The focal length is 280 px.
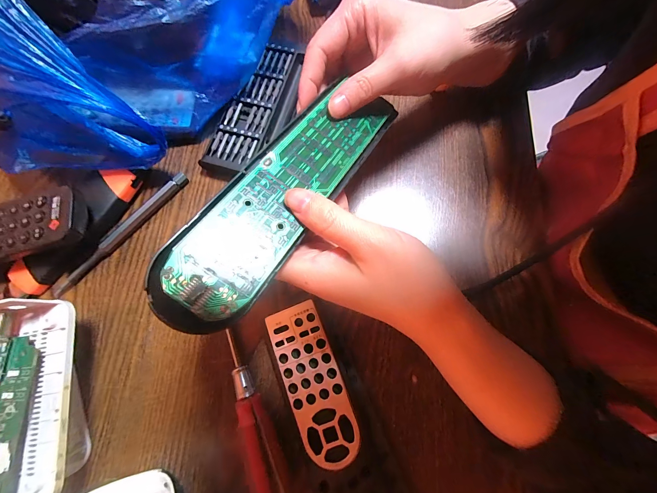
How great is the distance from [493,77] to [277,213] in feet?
0.756

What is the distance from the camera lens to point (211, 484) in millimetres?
193

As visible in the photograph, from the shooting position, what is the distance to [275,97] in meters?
0.270

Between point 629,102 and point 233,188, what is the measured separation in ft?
0.790

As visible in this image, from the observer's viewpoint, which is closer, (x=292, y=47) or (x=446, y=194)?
(x=446, y=194)

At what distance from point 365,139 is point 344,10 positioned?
0.249 feet

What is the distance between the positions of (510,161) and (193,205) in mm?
298

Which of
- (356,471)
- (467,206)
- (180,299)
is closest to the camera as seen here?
(180,299)

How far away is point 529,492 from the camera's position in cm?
17.8

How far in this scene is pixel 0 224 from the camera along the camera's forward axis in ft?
0.684

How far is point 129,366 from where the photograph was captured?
213 millimetres

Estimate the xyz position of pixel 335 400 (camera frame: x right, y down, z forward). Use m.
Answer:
(0.005, 0.107, 0.193)

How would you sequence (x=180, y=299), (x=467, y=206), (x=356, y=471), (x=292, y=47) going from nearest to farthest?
(x=180, y=299) < (x=356, y=471) < (x=467, y=206) < (x=292, y=47)

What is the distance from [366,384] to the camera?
0.205 m

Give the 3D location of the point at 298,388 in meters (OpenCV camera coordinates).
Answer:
(-0.022, 0.102, 0.199)

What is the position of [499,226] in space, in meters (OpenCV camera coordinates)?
(0.150, -0.017, 0.245)

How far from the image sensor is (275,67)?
0.922 feet

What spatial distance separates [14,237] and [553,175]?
429 millimetres

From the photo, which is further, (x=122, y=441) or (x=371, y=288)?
(x=122, y=441)

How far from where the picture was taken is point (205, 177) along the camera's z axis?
0.851 ft

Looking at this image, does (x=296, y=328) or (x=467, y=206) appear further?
(x=467, y=206)

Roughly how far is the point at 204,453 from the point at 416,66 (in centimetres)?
29.6

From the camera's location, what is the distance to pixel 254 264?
0.131 meters
